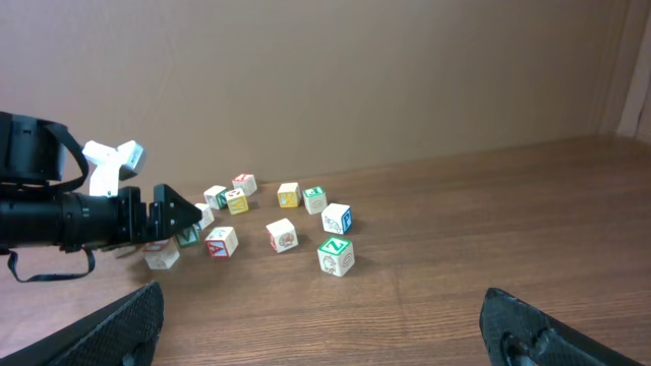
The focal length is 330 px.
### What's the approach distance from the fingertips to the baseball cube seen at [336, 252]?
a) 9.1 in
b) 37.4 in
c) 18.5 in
a)

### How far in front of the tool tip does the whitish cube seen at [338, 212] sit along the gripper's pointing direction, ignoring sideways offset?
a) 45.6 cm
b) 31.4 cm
b)

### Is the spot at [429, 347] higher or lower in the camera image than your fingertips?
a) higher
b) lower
b)

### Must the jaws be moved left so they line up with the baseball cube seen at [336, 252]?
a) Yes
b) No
b)

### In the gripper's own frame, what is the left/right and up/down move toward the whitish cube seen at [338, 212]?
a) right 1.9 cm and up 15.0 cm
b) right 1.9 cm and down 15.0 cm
b)

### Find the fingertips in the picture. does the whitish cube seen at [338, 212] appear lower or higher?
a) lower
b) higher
b)

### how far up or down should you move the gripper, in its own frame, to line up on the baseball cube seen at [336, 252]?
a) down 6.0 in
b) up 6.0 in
a)

